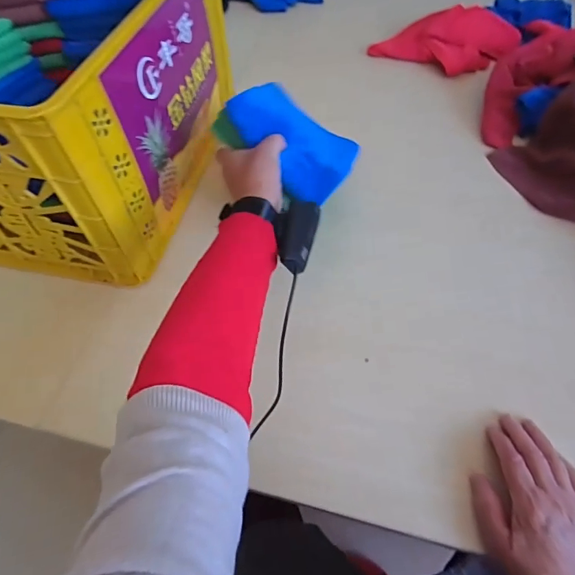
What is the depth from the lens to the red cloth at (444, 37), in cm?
90.0
